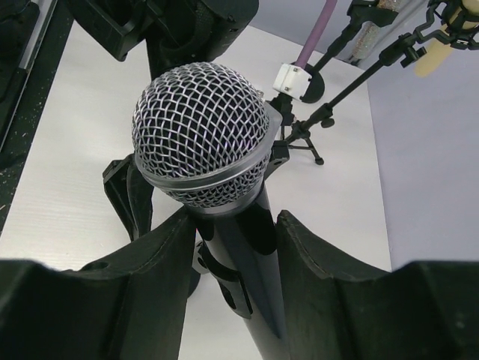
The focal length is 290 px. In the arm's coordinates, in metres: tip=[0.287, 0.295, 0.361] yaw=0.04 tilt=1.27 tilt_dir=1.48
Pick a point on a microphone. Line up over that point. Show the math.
Microphone: pixel (205, 127)
Going straight down, the gripper lands at: (235, 215)
Error right in the picture ≈ -0.032 m
Error up in the picture ≈ 0.014 m
Picture right, in the arm's axes = (cos(yaw), sin(yaw)) = (cos(0.04), sin(0.04)) = (0.999, 0.040)
Picture up, in the arm's axes = (-sin(yaw), cos(yaw)) = (-0.040, 0.999)
Move = error right × picture right + error up × picture up = -0.032 × (0.999, 0.040) + 0.014 × (-0.040, 0.999) = (-0.033, 0.013) m
Target = tip + move = (0.287, 0.295) + (-0.033, 0.013) = (0.254, 0.308) m
Length of the move = √((-0.033)² + 0.013²) = 0.035 m
Already lined up (within 0.02 m)? 0.035 ≥ 0.02, so no
